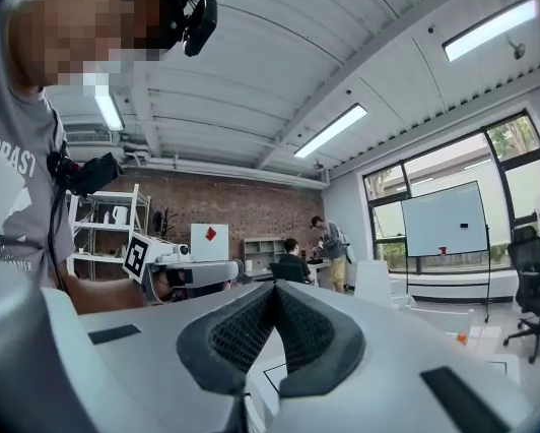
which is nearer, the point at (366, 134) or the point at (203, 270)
the point at (203, 270)
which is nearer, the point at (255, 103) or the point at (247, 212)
the point at (255, 103)
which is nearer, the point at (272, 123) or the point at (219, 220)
the point at (272, 123)
